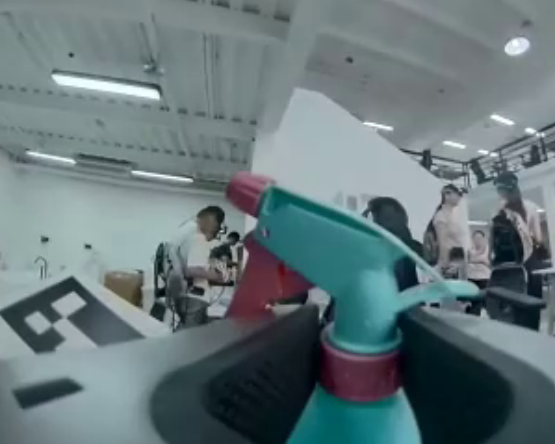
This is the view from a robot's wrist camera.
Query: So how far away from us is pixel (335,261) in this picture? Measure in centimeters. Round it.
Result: 11
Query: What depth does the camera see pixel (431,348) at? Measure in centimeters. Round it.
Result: 8
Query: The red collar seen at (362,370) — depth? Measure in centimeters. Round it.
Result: 10
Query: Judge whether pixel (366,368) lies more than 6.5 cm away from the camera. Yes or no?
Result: Yes.
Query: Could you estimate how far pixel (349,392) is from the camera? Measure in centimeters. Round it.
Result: 10
